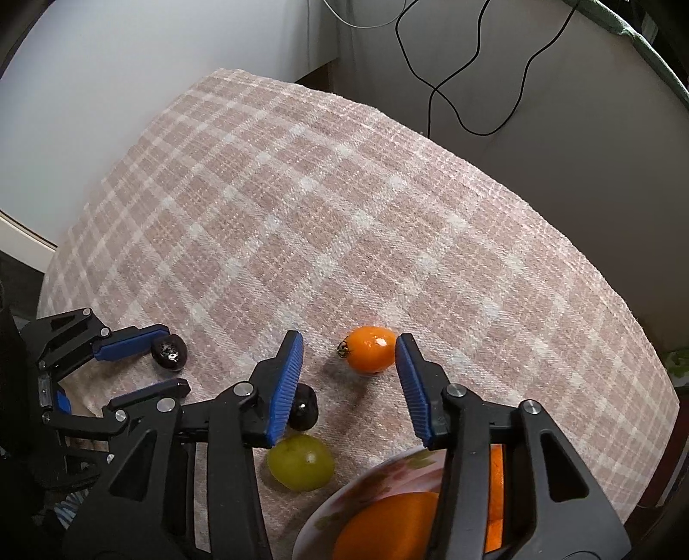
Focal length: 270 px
* **the spot at pixel (x=382, y=352) z-depth:** 5.0 in.
* **the spot at pixel (x=390, y=60) depth value:** 14.7 in.
* **deeper object, the spot at pixel (x=183, y=205) vs the spot at pixel (x=471, y=332):** The spot at pixel (x=183, y=205).
